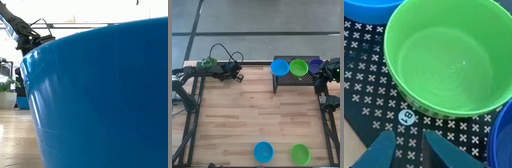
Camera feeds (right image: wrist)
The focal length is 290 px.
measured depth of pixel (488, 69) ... 0.287 m
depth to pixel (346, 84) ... 0.264 m
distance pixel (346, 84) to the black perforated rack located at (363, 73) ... 0.020 m
